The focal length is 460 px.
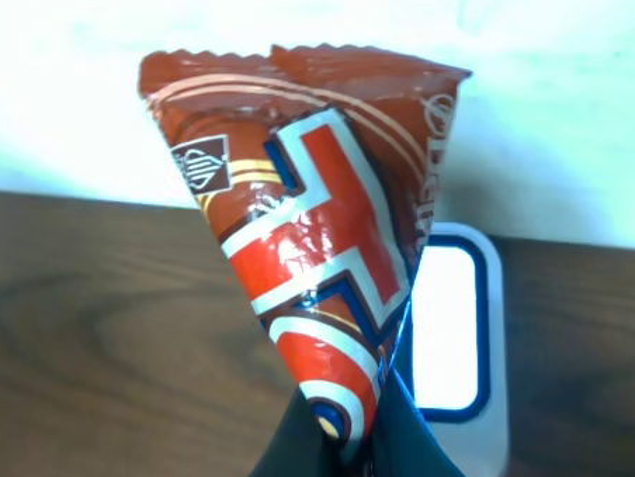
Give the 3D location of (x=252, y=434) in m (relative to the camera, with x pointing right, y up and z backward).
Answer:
(-0.037, -0.113, -0.265)

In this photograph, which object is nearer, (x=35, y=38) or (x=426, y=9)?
(x=426, y=9)

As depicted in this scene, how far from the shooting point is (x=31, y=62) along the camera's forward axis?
0.269 meters

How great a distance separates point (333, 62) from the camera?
0.073m

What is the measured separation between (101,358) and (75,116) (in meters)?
0.159

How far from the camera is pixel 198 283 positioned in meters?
0.326

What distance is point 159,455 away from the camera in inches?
10.44

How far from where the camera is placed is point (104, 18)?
23.3 centimetres

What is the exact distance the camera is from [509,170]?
10.50 inches

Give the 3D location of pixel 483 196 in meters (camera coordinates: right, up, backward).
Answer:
(0.108, 0.027, -0.289)

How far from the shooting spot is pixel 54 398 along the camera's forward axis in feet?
0.962

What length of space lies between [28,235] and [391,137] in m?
0.388

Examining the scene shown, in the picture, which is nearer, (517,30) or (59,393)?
(517,30)

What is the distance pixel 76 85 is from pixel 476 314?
260mm

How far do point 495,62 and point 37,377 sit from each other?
1.082 ft

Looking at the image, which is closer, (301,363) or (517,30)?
(301,363)

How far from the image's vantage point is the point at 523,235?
1.021 ft

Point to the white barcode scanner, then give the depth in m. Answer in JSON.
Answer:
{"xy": [448, 335], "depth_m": 0.202}
